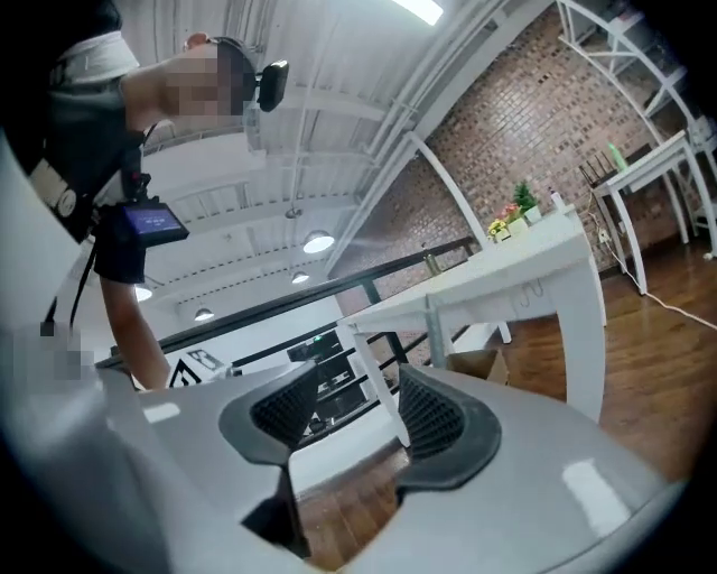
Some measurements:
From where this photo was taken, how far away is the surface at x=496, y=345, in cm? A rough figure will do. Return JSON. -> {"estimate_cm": 107}
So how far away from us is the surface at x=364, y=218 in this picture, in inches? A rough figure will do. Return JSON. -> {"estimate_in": 127}
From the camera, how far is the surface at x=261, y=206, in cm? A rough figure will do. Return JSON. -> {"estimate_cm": 236}
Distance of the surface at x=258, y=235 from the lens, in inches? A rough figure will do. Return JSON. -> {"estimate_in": 121}
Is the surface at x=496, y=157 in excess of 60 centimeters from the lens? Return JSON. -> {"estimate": true}
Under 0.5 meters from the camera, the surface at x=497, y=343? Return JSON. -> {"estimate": false}
